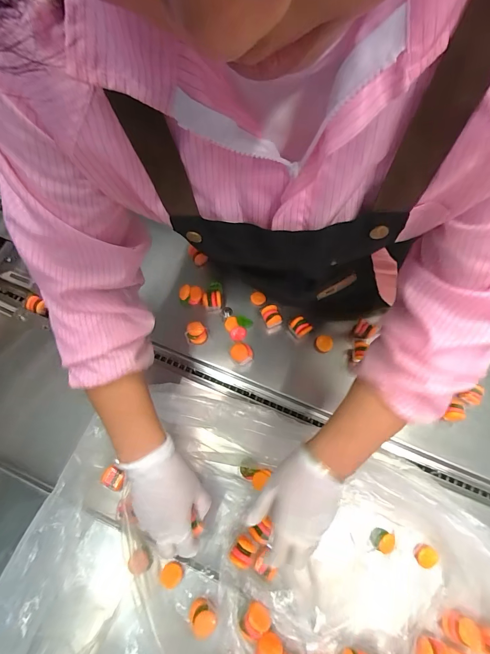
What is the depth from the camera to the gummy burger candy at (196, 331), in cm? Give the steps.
Edges: (196, 321), (196, 345)
True span parallel to the image plane ≈ 4.1 cm
Span in pixels = 345 - 321 = 24 px
Focal length ≈ 330 px
Distance = focal length * true span / span in pixels = 330 * 4.1 / 24 = 56.4 cm
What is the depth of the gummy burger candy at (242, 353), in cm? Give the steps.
Edges: (229, 353), (253, 353)
True span parallel to the image plane ≈ 4.0 cm
Span in pixels = 253 - 229 = 24 px
Distance = focal length * true span / span in pixels = 330 * 4.0 / 24 = 55.0 cm
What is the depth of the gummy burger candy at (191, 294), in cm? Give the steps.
Edges: (178, 294), (203, 294)
True span parallel to the image plane ≈ 4.5 cm
Span in pixels = 203 - 178 = 25 px
Distance = focal length * true span / span in pixels = 330 * 4.5 / 25 = 59.4 cm
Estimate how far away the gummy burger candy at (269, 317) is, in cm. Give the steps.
Edges: (266, 305), (276, 326)
True span parallel to the image plane ≈ 4.2 cm
Span in pixels = sqrt((276 - 266)^2 + (326 - 305)^2) = 23 px
Distance = focal length * true span / span in pixels = 330 * 4.2 / 23 = 60.3 cm
